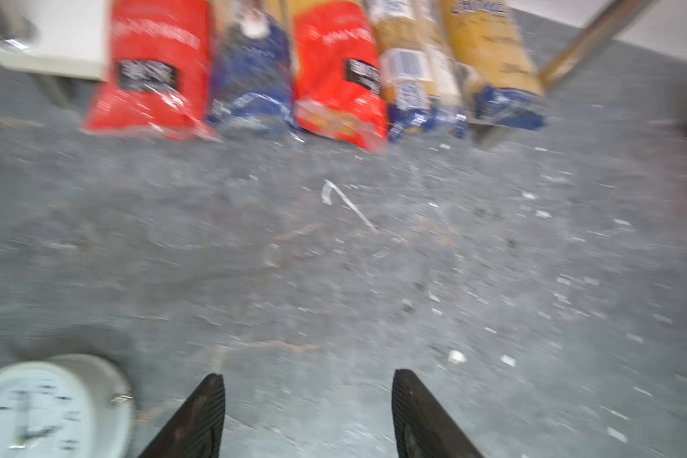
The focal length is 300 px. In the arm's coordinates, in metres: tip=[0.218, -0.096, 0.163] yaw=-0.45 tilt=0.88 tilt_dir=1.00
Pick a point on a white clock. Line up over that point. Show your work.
White clock: at (32, 437)
Where the gripper would land: (276, 376)
Error right in the picture ≈ -0.140 m
Error up in the picture ≈ -0.027 m
Picture right, in the arm's axes = (cos(yaw), sin(yaw)) = (cos(-0.45), sin(-0.45)) = (0.900, -0.435)
Picture up, in the arm's axes = (-sin(yaw), cos(yaw)) = (0.435, 0.900)
Move = error right · picture right + error up · picture up = -0.140 · (0.900, -0.435) + (-0.027) · (0.435, 0.900) = (-0.138, 0.037) m
New position = tip + move = (0.218, -0.096) + (-0.138, 0.037) = (0.080, -0.059) m
Distance to move = √((-0.138)² + 0.037²) = 0.143 m
Already lined up (within 0.02 m)? 0.143 ≥ 0.02, so no
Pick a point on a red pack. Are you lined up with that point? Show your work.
Red pack: at (338, 106)
Where the gripper would land: (276, 376)
Error right in the picture ≈ 0.031 m
Error up in the picture ≈ 0.167 m
Picture right, in the arm's axes = (cos(yaw), sin(yaw)) = (cos(-0.45), sin(-0.45)) = (0.900, -0.435)
Picture up, in the arm's axes = (-sin(yaw), cos(yaw)) = (0.435, 0.900)
Move = error right · picture right + error up · picture up = 0.031 · (0.900, -0.435) + 0.167 · (0.435, 0.900) = (0.101, 0.137) m
New position = tip + move = (0.218, -0.096) + (0.101, 0.137) = (0.319, 0.041) m
Distance to move = √(0.101² + 0.137²) = 0.170 m
Lined up (within 0.02 m)? 0.170 ≥ 0.02, so no
